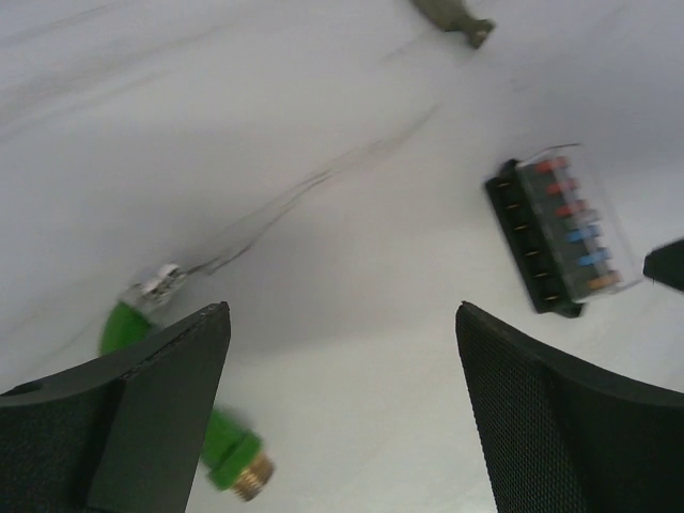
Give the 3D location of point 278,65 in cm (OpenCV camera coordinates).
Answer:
(-4.0, -12.1, 26.0)

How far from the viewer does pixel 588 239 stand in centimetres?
24.9

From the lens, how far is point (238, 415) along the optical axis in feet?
0.68

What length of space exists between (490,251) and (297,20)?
0.20 meters

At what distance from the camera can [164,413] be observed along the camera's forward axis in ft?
0.31

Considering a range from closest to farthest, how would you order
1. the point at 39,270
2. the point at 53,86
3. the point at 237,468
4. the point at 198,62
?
the point at 237,468 < the point at 39,270 < the point at 53,86 < the point at 198,62

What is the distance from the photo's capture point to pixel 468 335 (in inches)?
5.36

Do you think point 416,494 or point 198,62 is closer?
point 416,494

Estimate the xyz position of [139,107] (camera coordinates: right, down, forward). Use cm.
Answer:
(-11.2, -8.4, 23.0)

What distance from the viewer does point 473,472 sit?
231mm

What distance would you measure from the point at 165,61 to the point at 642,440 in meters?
0.27

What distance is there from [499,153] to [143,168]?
229 mm

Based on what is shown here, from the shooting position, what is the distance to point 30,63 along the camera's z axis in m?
0.22

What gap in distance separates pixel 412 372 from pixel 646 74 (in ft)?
1.11

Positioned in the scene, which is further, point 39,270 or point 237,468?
point 39,270

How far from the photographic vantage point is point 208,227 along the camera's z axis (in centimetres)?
22.5

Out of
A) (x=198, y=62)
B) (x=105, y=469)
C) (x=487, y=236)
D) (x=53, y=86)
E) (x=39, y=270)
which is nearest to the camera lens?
(x=105, y=469)

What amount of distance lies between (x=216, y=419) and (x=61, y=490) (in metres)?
0.13

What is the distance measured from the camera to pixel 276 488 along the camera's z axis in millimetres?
203

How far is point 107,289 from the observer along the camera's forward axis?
20.4 centimetres

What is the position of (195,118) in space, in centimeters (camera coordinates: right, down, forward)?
(-8.4, -8.0, 23.7)

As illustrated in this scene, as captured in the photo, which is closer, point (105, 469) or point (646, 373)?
point (105, 469)

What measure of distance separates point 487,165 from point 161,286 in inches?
8.69
